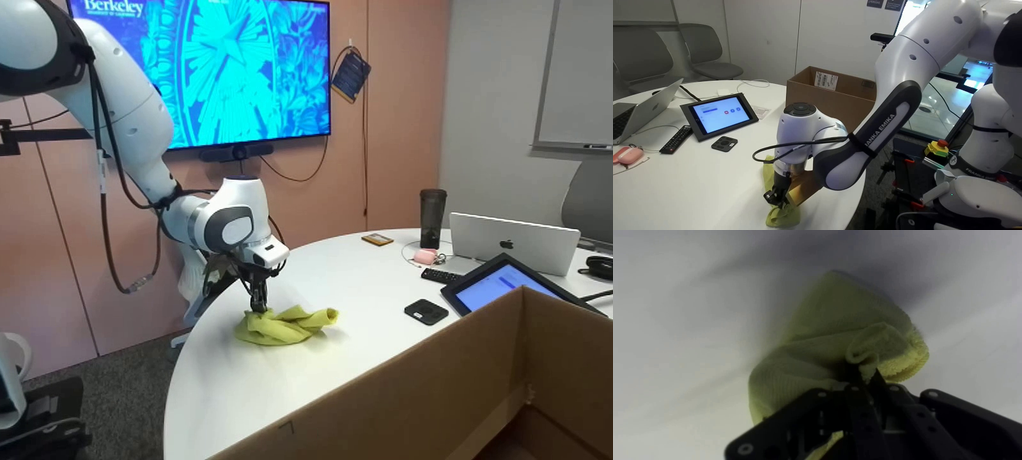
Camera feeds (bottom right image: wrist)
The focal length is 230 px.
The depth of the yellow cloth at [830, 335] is 16.4 cm.
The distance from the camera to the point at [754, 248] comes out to 16.3 cm.
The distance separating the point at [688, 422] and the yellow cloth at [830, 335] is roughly 15.0 cm.
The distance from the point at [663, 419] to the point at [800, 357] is 14.1 cm.
